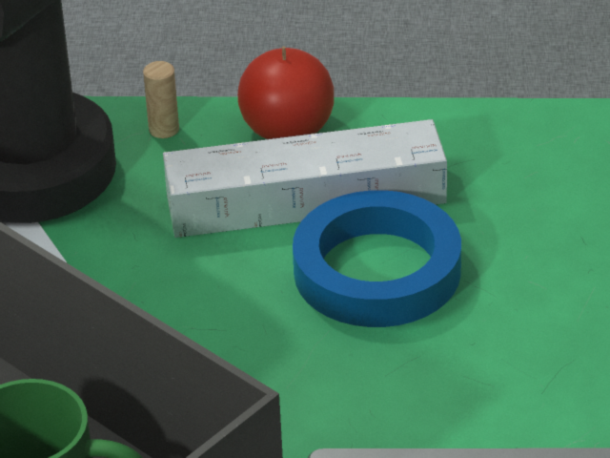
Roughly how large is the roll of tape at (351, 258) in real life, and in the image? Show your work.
True size ≈ 10.9 cm
Opposite edges: (293, 258), (460, 258)
Size in pixels = 460 − 293 = 167 px
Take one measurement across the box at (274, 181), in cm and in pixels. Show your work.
True size ≈ 19.0 cm
Opposite edges: (167, 195), (447, 160)
Size in pixels = √((447 − 167)² + (195 − 160)²) = 282 px
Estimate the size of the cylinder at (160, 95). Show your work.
True size ≈ 5.7 cm
Opposite edges: (157, 61), (165, 138)
Size in pixels = √((165 − 157)² + (138 − 61)²) = 77 px
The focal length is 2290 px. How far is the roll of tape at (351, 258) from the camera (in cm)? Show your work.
Depth = focal length × true size ÷ size in pixels = 2290 × 10.9 ÷ 167 = 149.5 cm
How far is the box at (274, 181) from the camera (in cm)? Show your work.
Depth = focal length × true size ÷ size in pixels = 2290 × 19.0 ÷ 282 = 154.3 cm
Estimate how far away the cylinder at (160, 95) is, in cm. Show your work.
Depth = focal length × true size ÷ size in pixels = 2290 × 5.7 ÷ 77 = 169.5 cm
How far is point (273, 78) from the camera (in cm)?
158.6
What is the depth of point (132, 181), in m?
1.598
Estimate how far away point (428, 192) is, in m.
1.558
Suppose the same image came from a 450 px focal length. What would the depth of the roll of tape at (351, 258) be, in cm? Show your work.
Depth = focal length × true size ÷ size in pixels = 450 × 10.9 ÷ 167 = 29.4 cm
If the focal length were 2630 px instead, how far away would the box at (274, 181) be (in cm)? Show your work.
Depth = focal length × true size ÷ size in pixels = 2630 × 19.0 ÷ 282 = 177.2 cm
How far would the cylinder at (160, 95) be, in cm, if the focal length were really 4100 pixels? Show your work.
Depth = focal length × true size ÷ size in pixels = 4100 × 5.7 ÷ 77 = 303.5 cm
